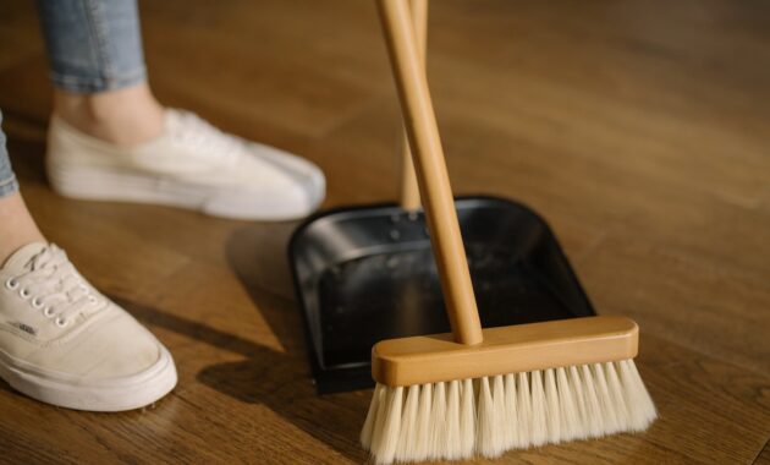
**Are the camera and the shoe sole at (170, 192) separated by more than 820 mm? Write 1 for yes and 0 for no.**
1

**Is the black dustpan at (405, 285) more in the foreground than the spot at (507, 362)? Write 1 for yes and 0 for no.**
0

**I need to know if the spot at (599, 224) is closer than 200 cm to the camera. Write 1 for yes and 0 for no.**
1

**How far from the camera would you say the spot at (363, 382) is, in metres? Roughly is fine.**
1.20 m

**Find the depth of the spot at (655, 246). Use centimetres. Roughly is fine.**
138 cm

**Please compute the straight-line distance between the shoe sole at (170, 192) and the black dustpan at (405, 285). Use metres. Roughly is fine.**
0.26 m

